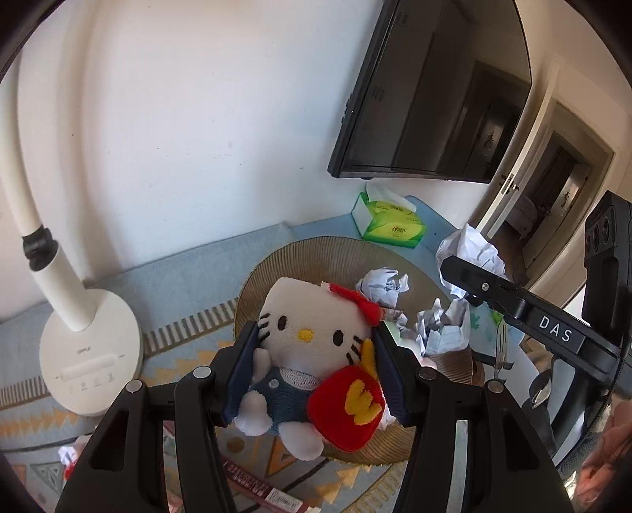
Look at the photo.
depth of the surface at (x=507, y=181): 1.198 m.
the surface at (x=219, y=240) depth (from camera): 0.350 m.
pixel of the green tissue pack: (x=391, y=225)
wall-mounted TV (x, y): (x=430, y=99)
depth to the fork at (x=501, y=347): 0.243 m.
